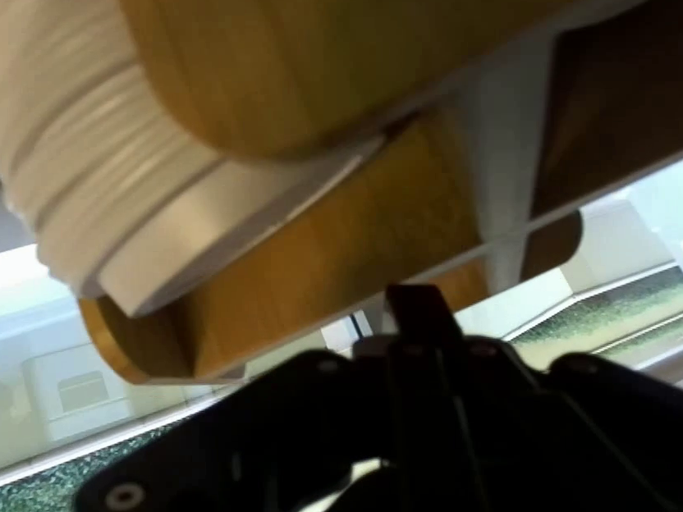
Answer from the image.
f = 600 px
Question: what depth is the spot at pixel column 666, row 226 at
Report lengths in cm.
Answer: Somewhere near 158.3 centimetres.

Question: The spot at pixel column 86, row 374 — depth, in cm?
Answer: The spot at pixel column 86, row 374 sits about 149.5 centimetres away.

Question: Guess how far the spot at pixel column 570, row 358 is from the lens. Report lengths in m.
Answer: 0.126 metres or so.

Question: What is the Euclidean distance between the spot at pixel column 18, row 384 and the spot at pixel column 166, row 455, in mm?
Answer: The distance is about 1578 millimetres.

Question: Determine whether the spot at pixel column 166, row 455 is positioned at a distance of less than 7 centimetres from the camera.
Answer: No.

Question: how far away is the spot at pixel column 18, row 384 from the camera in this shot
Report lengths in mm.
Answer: The depth is 1438 millimetres.

